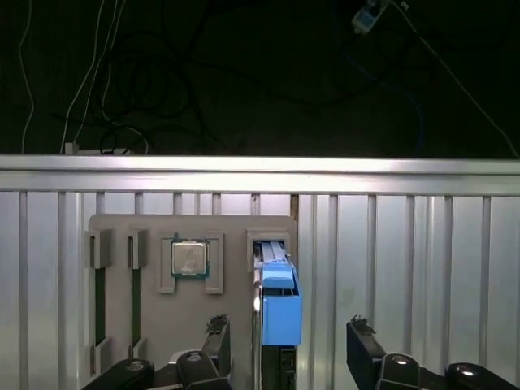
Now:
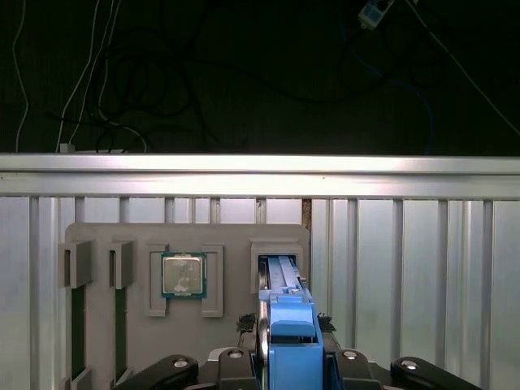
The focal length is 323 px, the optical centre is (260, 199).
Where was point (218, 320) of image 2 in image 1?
[219, 296]
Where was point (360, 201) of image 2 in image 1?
[340, 197]
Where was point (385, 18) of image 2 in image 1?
[377, 23]
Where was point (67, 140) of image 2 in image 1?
[72, 139]
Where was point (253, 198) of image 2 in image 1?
[249, 194]
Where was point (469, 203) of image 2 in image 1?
[432, 198]
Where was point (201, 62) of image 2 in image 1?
[201, 65]
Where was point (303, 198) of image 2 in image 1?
[291, 194]
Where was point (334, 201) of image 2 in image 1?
[318, 197]
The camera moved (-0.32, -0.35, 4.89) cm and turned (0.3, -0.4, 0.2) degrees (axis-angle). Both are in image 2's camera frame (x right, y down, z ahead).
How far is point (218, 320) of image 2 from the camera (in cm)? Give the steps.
Same point in image 1: (219, 296)
Lens distortion: small
Corrected for the turn = (219, 296) rotated by (-0.3, 0.4, -0.2) degrees = (222, 298)
Disparity in y = 298 - 320 = -22 px
Pixels from centre = 298 - 199 = 99 px
Depth = (focal length * move down - pixels from centre * move ahead) / disparity = (323 * (-0.35) - 99 * 4.89) / (-22) = (-113.05 - 484.11) / (-22) = -597.16 / (-22) = 27.1 cm
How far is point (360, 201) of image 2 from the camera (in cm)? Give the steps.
Same point in image 1: (340, 197)
Lens distortion: small
Corrected for the turn = (340, 197) rotated by (-0.3, 0.4, -0.2) degrees = (342, 198)
Disparity in x = 342 - 360 = -18 px
Pixels from centre = 342 - 260 = 82 px
Depth = (focal length * move right - pixels from centre * move ahead) / disparity = (323 * (-0.32) - 82 * 4.89) / (-18) = (-103.36 - 400.98) / (-18) = -504.34 / (-18) = 28.0 cm
